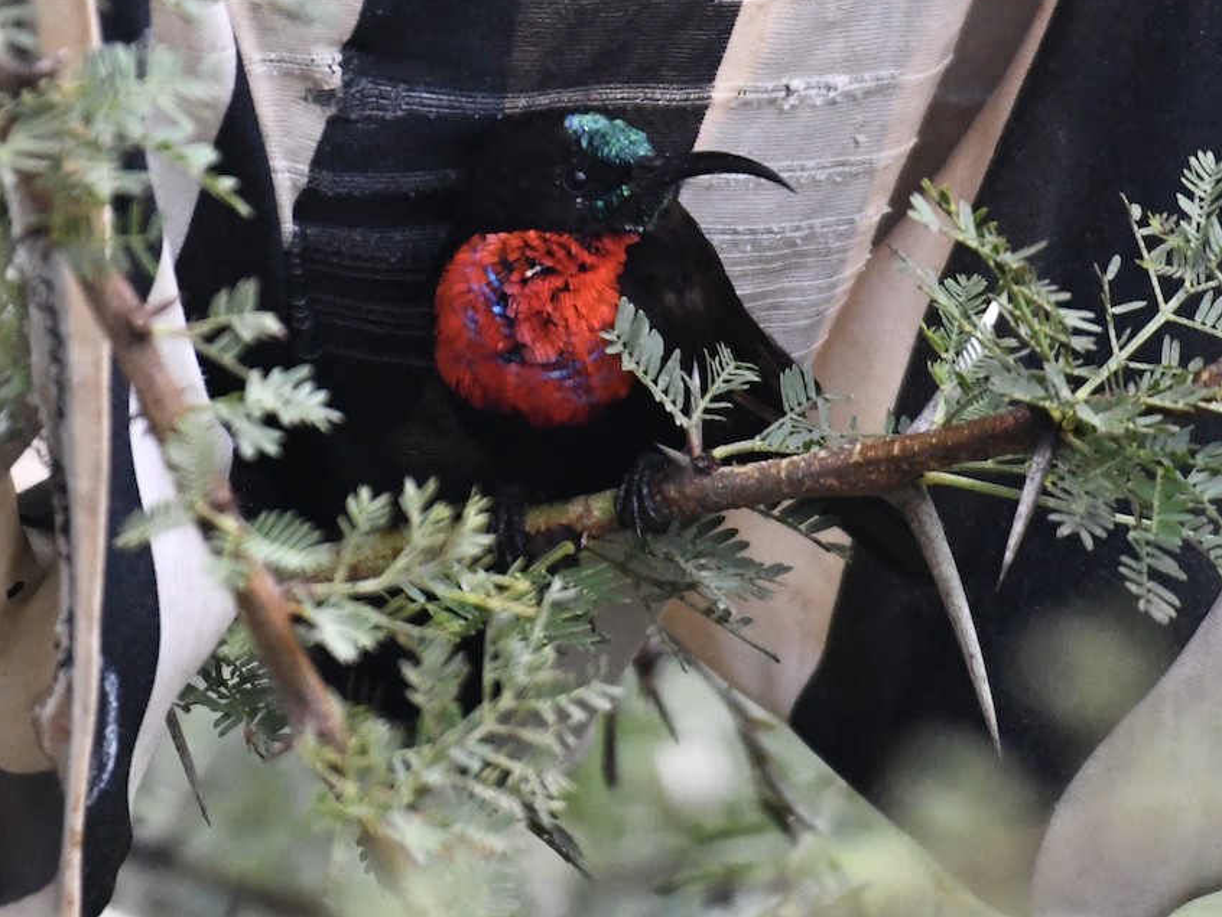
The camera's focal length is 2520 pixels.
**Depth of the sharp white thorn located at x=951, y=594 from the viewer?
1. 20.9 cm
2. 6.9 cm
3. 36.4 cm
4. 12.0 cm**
3.

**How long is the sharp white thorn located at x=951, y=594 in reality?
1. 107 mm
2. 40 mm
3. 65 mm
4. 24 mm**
2.

